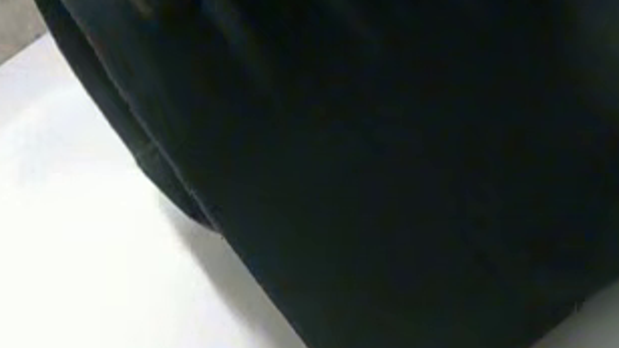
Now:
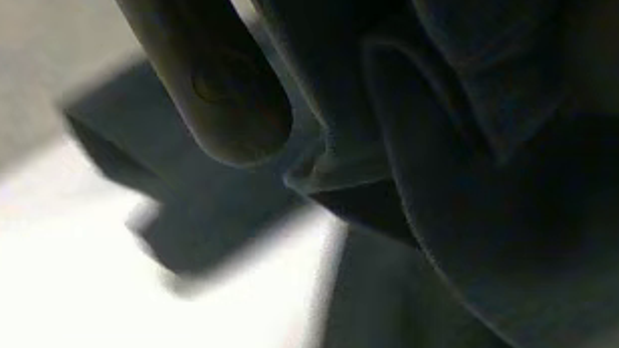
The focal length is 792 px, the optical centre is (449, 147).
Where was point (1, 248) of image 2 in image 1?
[51, 109]
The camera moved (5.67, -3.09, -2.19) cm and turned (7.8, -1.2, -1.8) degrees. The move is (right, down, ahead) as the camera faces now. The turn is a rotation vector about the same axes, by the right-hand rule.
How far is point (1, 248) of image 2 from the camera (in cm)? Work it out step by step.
Match in image 1: (51, 109)
Lens distortion: small
With the camera's turn undone = (51, 109) rotated by (-7.8, 1.2, 1.8) degrees = (71, 205)
Parallax in x = 71 - 1 = 70 px
Pixels from centre = 71 - 449 = -378 px
Depth = (focal length · move right - pixels from centre · move ahead) / parallax = (792 · 5.67 - (-378) · (-2.19)) / 70 = (4490.64 - 827.82) / 70 = 3662.82 / 70 = 52.3 cm
